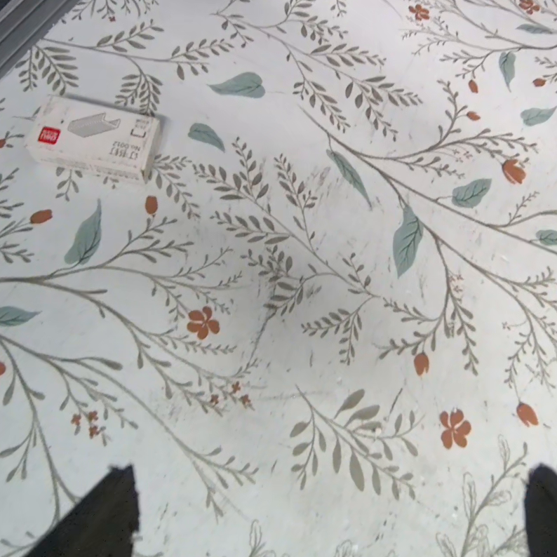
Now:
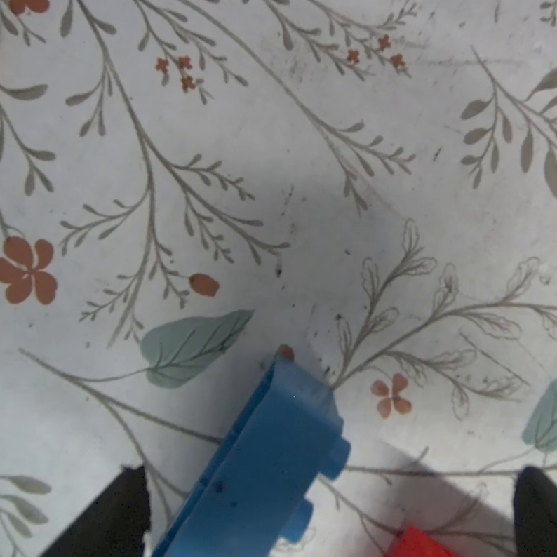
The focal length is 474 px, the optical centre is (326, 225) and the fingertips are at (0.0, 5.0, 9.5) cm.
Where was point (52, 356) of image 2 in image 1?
out of view
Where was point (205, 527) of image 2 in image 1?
out of view
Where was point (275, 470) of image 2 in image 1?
out of view
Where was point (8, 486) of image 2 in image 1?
out of view
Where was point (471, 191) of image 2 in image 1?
[299, 492]
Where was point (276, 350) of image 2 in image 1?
out of view
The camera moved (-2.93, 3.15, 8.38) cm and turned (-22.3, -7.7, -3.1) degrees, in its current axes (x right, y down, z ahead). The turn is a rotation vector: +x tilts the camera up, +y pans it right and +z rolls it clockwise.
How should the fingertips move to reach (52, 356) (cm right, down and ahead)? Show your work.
Match in image 1: out of view, so can't triangulate
Depth ≈ 13.3 cm
Right of the camera ≈ -7.7 cm
Down from the camera ≈ 3.5 cm
Offset = (right, down, depth) - fingertips = (-7.7, 3.5, 13.3) - (0.0, 5.0, 9.5) = (-7.7, -1.5, 3.8) cm
Between the fingers? no
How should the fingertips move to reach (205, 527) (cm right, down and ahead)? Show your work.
Match in image 1: out of view, so can't triangulate
Depth ≈ 10.5 cm
Right of the camera ≈ -2.7 cm
Down from the camera ≈ 6.3 cm
Offset = (right, down, depth) - fingertips = (-2.7, 6.3, 10.5) - (0.0, 5.0, 9.5) = (-2.7, 1.3, 1.0) cm
Between the fingers? maybe
